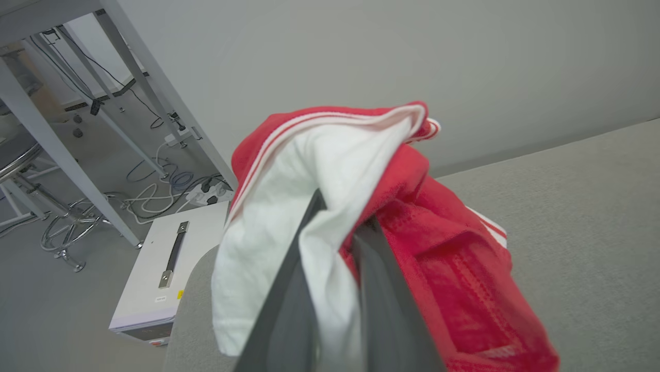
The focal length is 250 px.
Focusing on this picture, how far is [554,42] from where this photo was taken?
456 millimetres

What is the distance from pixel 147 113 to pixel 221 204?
5.393ft

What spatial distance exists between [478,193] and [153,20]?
0.577 meters

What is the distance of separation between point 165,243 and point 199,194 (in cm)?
36.4

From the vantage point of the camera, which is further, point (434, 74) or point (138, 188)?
point (138, 188)

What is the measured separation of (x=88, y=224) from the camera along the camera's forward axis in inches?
37.82

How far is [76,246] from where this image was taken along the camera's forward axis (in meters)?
1.045

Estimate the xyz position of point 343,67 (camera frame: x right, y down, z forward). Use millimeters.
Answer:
(27, -203, 466)

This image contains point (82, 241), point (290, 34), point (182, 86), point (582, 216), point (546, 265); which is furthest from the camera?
point (82, 241)

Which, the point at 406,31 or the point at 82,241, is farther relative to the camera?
the point at 82,241

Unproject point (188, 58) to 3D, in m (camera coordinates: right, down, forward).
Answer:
(-0.243, -0.206, 0.433)

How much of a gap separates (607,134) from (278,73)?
1.968 ft

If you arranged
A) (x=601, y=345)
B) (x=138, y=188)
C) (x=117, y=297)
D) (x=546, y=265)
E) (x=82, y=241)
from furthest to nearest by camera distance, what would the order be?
(x=138, y=188) > (x=82, y=241) > (x=117, y=297) > (x=546, y=265) > (x=601, y=345)

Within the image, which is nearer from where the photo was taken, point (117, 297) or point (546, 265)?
point (546, 265)

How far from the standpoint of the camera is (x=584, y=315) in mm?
243

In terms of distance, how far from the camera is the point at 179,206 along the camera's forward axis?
106.6cm

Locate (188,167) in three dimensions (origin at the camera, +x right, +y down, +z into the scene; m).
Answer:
(-0.712, -0.051, 1.273)

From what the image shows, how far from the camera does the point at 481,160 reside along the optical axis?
25.75 inches

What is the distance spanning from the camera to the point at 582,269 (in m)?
0.272

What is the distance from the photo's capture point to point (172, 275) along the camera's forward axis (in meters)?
0.634

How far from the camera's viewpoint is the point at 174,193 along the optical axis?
113.9 cm

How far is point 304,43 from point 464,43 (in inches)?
11.37

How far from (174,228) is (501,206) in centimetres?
82.4
